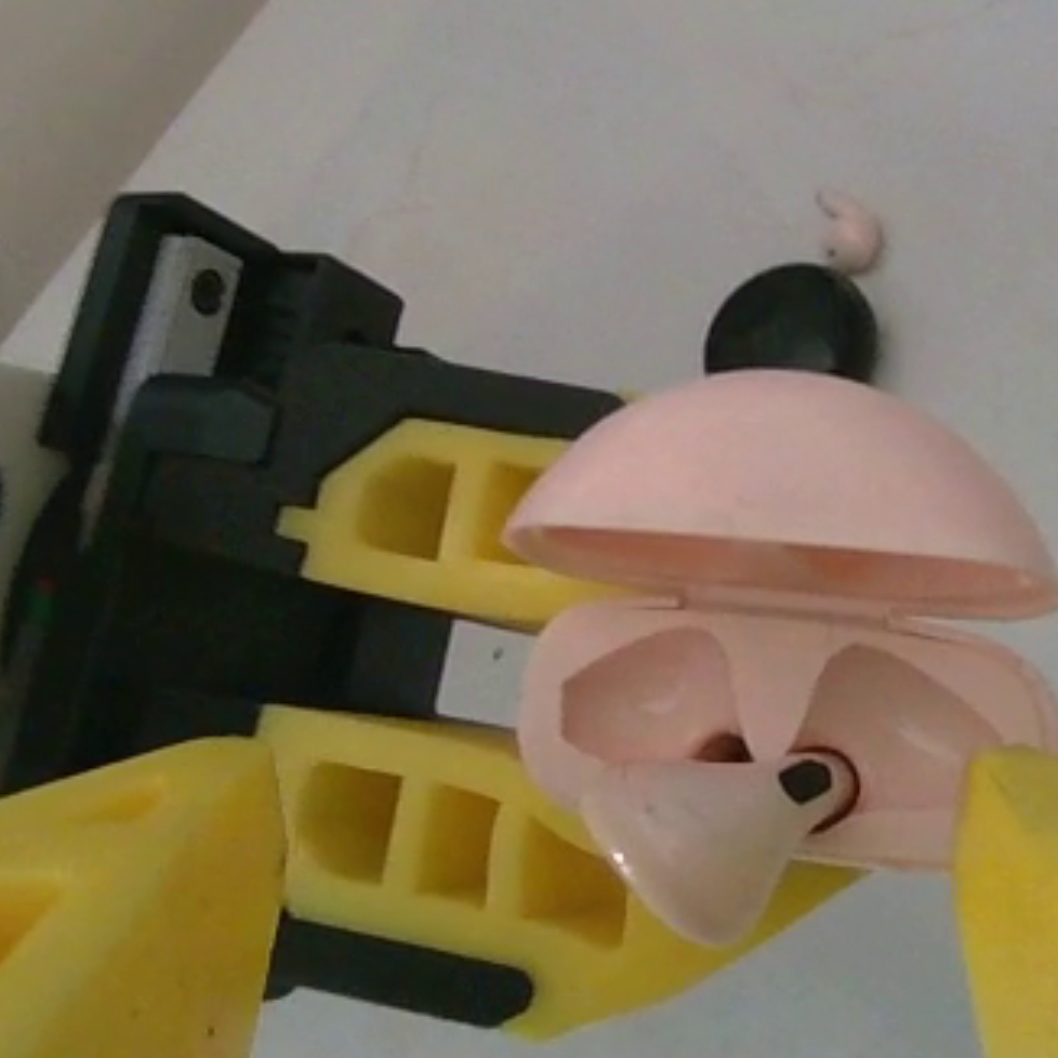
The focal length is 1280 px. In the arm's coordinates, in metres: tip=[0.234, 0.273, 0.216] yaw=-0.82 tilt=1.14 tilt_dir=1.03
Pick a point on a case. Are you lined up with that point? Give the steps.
Case: pixel (929, 705)
Going straight down, the gripper lands at: (713, 845)
Offset right in the image ≈ 0.017 m
Offset up in the image ≈ 0.011 m
Image right, in the arm's axes = (cos(yaw), sin(yaw)) = (cos(-0.82), sin(-0.82)) = (0.682, -0.731)
Image up, in the arm's axes = (-sin(yaw), cos(yaw)) = (0.731, 0.682)
Move = offset right × image right + offset up × image up = 0.017 × (0.682, -0.731) + 0.011 × (0.731, 0.682) = (0.020, -0.005) m
Goal = tip + move = (0.234, 0.273) + (0.020, -0.005) = (0.254, 0.268) m
Length of the move = √(0.020² + (-0.005)²) = 0.021 m
Lined up (within 0.02 m)? 0.021 ≥ 0.02, so no
